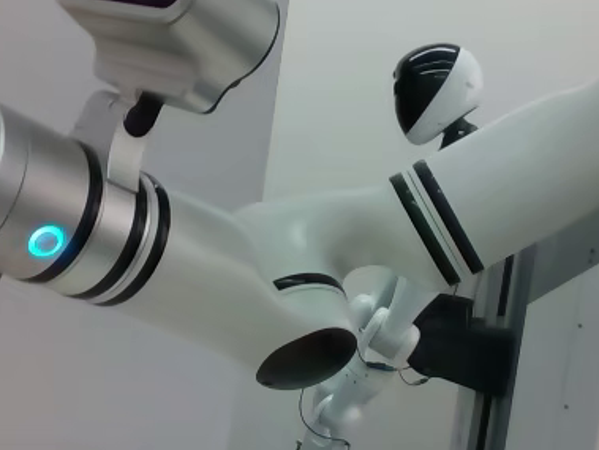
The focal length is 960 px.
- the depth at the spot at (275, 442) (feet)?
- Approximately 7.9 feet.
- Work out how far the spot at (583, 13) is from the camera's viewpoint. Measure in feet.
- Approximately 8.5 feet.
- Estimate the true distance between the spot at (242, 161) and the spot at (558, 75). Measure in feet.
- Approximately 6.5 feet.
